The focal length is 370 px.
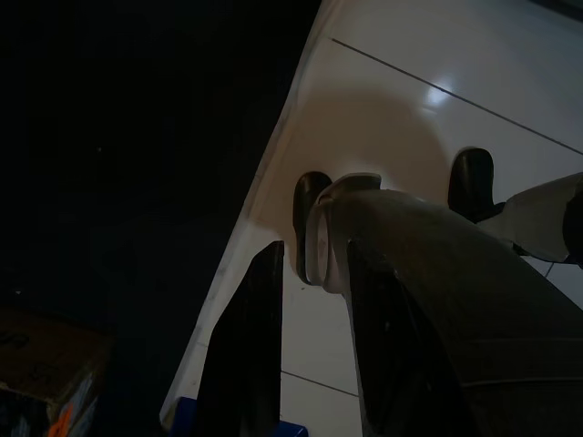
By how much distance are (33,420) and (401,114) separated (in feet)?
2.341

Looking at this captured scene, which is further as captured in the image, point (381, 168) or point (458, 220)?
point (381, 168)

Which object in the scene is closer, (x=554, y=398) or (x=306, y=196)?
(x=554, y=398)

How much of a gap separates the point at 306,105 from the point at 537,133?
1.302 ft

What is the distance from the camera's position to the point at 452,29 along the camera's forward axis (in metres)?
0.583

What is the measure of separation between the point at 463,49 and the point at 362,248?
0.617m

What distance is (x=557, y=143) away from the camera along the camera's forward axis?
63.1cm

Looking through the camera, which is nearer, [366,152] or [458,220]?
[458,220]

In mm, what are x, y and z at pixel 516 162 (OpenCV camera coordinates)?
(379, -94, 634)

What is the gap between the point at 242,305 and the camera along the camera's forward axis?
0.253 feet

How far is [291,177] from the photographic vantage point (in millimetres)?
613

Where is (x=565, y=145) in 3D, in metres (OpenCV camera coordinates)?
(0.463, -0.124, 0.632)

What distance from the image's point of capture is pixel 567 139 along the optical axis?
62.9 cm

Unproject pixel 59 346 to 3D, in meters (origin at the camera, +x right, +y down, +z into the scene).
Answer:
(-0.391, 0.215, 0.614)

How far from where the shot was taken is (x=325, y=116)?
1.957 ft

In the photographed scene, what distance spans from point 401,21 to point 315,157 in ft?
0.812

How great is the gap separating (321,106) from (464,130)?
0.245m

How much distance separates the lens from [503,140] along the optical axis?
2.053ft

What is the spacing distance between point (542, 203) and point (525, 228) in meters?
0.042

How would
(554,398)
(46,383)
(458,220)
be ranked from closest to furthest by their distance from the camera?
(554,398)
(458,220)
(46,383)

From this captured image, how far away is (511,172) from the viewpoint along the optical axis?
637 mm

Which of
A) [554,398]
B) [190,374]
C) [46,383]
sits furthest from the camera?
[190,374]

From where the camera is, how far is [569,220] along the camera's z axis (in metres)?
0.362
